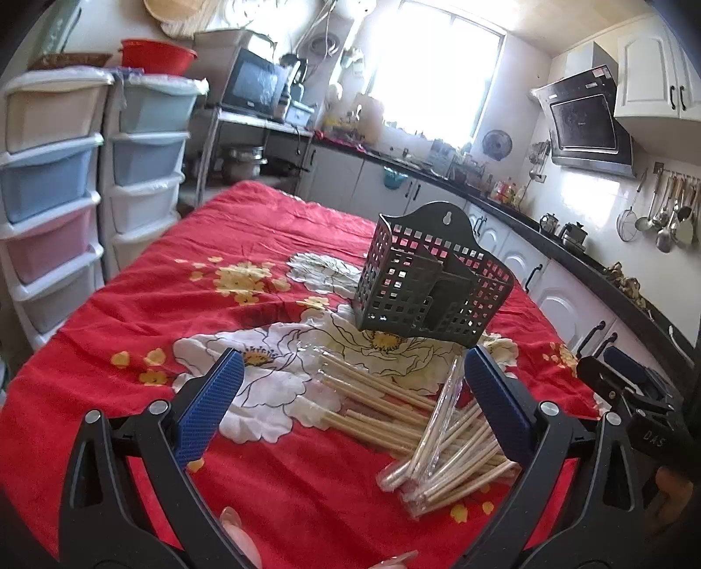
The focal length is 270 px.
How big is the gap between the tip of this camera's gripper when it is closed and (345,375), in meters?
0.12

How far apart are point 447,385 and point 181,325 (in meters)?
0.27

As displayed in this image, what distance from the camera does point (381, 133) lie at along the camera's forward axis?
222.8 centimetres

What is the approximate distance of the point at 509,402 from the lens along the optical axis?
0.07m

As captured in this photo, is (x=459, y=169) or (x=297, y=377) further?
(x=459, y=169)

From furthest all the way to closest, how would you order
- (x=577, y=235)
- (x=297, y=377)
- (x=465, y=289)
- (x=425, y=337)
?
(x=577, y=235) → (x=425, y=337) → (x=465, y=289) → (x=297, y=377)

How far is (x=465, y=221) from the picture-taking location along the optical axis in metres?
0.33

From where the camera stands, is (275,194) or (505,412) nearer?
(505,412)

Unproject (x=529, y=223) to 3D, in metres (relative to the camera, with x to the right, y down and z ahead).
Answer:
(1.048, -0.330, 1.309)

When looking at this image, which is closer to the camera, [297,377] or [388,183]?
[297,377]

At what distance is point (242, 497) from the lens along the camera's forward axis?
4.38 inches

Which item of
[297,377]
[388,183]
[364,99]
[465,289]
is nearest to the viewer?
[297,377]

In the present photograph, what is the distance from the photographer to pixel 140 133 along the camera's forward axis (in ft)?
1.67

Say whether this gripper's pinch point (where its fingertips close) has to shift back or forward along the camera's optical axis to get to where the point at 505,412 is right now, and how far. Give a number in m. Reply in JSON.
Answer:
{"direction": "back", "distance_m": 0.062}

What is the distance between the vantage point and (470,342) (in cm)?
32.9

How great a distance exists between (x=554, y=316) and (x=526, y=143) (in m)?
2.19

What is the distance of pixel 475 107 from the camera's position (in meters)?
2.01

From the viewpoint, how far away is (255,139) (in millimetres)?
1722

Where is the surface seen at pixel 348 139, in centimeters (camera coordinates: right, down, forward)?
(-0.8, -118.6, 207.8)

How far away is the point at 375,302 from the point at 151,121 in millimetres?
795

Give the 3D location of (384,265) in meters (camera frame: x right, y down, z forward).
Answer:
(0.033, -0.014, 0.265)

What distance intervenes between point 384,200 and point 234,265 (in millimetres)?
1752

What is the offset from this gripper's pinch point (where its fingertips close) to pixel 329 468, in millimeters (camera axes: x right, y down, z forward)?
(-14, 93, 20)

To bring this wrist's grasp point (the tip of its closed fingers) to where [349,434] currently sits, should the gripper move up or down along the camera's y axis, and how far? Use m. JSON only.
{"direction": "down", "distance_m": 0.083}

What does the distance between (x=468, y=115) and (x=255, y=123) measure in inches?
81.49

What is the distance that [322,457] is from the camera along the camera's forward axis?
156mm

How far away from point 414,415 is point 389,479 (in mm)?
79
